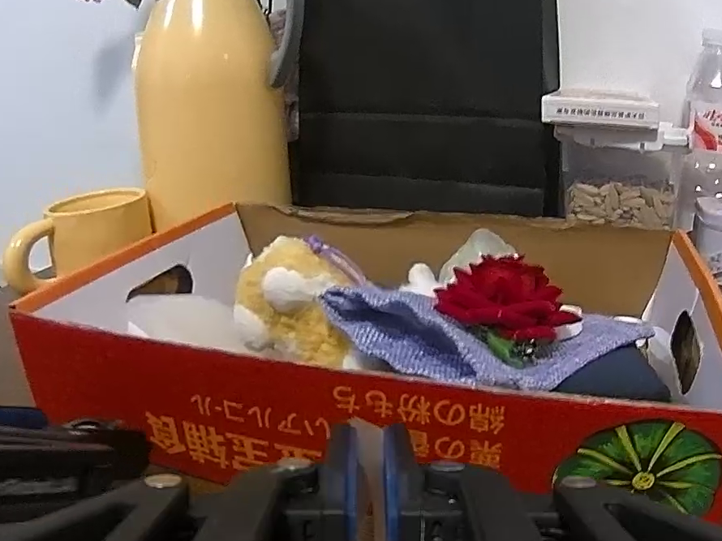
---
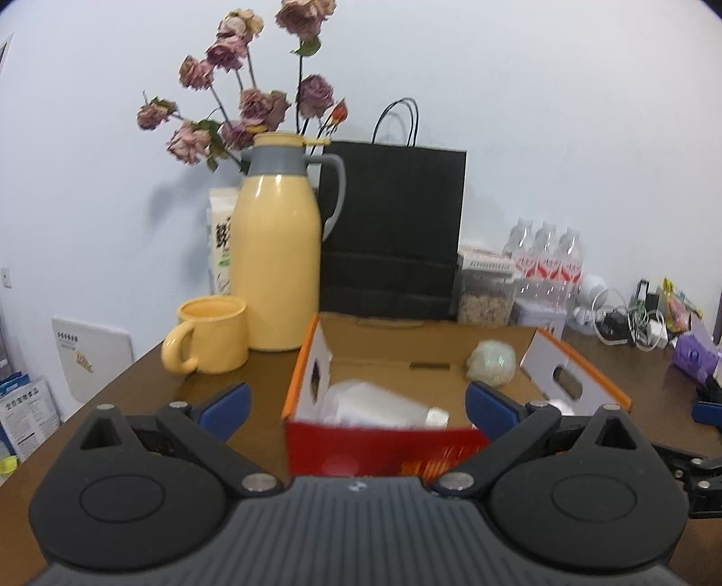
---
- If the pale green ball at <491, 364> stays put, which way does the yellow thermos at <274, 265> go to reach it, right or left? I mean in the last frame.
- right
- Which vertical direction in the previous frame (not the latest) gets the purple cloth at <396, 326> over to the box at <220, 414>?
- down
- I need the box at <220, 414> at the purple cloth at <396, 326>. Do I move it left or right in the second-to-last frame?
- right
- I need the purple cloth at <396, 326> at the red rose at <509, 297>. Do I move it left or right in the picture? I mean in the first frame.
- right
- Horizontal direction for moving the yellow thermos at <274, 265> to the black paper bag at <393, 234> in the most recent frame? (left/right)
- right
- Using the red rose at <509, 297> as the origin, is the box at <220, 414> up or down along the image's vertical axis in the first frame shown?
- down
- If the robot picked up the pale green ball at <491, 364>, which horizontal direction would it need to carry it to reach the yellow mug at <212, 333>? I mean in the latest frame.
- left
